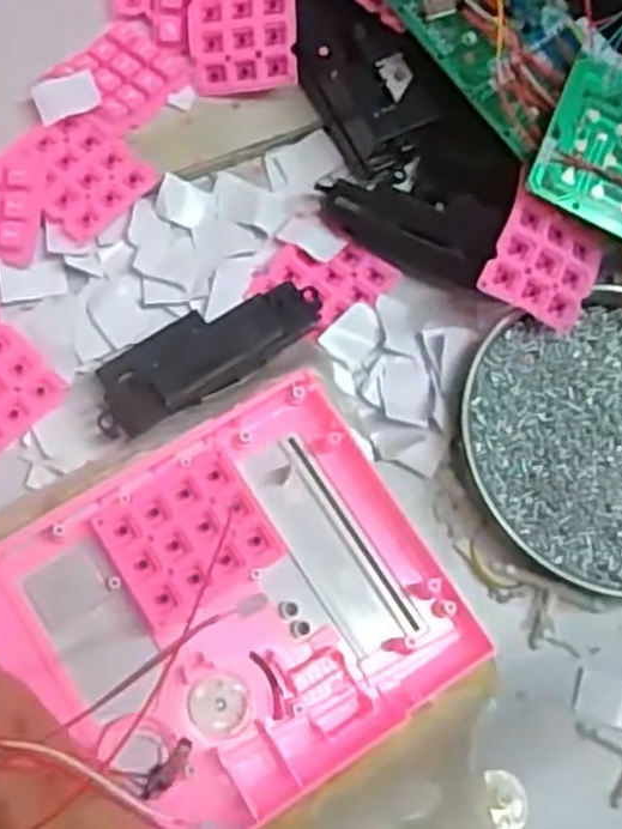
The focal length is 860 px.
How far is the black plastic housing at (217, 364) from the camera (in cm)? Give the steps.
Edges: (98, 419), (320, 299)
Real size ≈ 10.8 cm
Size in pixels = sqrt((320 - 98)^2 + (419 - 299)^2) = 252 px
Depth = focal length * real size / size in pixels = 860 * 10.8 / 252 = 36.9 cm
